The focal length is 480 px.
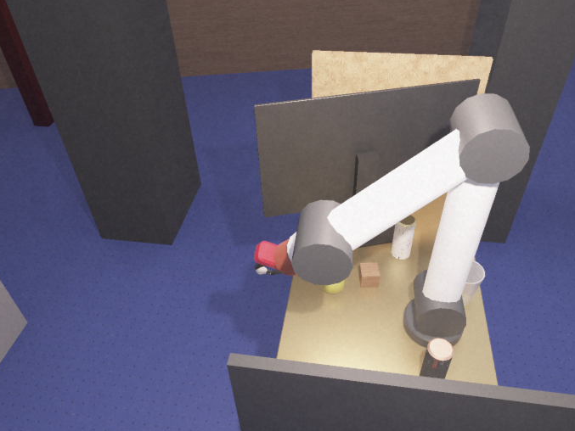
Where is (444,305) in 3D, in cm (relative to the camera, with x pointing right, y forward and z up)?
(34.7, 105.8, -19.8)

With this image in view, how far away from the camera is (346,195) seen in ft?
4.478

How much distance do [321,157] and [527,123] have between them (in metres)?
1.313

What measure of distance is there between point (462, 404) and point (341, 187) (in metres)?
0.758

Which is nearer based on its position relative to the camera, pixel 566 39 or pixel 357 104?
pixel 357 104

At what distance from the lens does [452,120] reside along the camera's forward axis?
2.840 feet

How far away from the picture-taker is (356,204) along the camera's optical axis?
85.4cm

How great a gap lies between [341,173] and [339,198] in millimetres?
87

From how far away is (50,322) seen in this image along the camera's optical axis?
2.300 metres

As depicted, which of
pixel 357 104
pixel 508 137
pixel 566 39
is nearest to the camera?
pixel 508 137

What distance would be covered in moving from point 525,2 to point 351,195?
3.655ft

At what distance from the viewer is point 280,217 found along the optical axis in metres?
2.807

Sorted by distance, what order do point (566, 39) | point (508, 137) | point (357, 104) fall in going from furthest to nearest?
point (566, 39), point (357, 104), point (508, 137)

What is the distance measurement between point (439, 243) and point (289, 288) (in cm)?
149.1

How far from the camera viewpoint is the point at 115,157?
230.2 centimetres

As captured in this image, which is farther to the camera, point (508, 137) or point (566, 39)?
point (566, 39)

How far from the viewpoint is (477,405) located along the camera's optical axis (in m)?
0.669

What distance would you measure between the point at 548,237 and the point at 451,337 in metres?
1.828

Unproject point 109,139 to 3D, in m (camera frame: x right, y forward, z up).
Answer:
(-0.824, 2.236, 0.353)

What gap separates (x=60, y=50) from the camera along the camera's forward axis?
1968 millimetres

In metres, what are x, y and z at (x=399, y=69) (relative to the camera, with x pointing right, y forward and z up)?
(0.338, 1.438, 0.438)

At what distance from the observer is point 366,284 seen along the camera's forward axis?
4.197 ft
